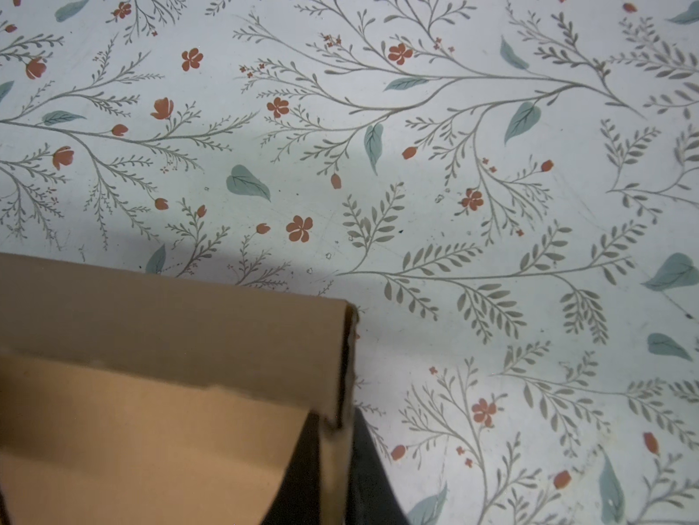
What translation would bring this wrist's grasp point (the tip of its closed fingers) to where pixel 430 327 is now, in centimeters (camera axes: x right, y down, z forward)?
(5.2, -1.3, 7.8)

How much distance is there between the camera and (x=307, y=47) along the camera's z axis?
20.2cm

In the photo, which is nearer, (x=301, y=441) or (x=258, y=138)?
(x=301, y=441)

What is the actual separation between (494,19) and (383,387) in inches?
9.39

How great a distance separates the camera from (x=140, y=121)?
0.638ft

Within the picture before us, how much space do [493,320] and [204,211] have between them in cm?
18.7

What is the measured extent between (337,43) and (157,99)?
13.0 centimetres

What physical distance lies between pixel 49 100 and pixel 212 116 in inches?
4.81

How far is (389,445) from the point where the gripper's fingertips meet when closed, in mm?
87

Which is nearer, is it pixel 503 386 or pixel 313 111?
pixel 503 386

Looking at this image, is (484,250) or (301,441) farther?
(484,250)

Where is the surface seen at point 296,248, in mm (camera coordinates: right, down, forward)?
(-33, -8, 181)

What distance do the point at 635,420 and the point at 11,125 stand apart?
1.401 feet

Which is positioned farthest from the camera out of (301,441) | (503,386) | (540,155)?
(540,155)

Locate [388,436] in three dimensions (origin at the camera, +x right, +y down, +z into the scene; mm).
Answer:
(21, 89, 165)

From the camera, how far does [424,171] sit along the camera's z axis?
0.188m

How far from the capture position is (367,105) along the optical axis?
0.195 m

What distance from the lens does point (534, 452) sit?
0.537 ft

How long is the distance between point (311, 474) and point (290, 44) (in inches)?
9.22

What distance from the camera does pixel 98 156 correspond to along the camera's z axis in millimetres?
191

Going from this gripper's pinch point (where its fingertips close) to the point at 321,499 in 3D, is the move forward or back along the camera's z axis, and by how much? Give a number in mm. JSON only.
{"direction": "back", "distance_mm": 24}

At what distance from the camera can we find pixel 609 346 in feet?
0.563

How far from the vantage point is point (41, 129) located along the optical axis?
0.194m

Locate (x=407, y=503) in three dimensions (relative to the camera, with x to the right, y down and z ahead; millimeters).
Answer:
(30, 119, 160)

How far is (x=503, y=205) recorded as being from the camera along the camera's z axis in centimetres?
18.4

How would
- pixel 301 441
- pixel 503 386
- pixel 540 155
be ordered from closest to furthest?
pixel 301 441 < pixel 503 386 < pixel 540 155

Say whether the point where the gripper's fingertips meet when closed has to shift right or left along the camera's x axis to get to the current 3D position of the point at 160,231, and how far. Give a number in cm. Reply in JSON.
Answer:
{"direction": "left", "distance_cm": 11.5}
